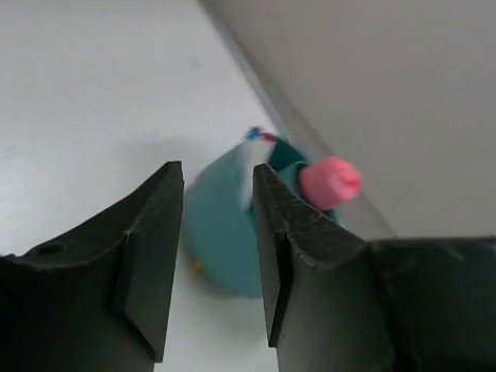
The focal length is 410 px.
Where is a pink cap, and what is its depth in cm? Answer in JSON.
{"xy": [331, 182], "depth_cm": 35.6}
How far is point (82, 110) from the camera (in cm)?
38.5
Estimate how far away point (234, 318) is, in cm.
39.3
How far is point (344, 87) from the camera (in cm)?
66.2
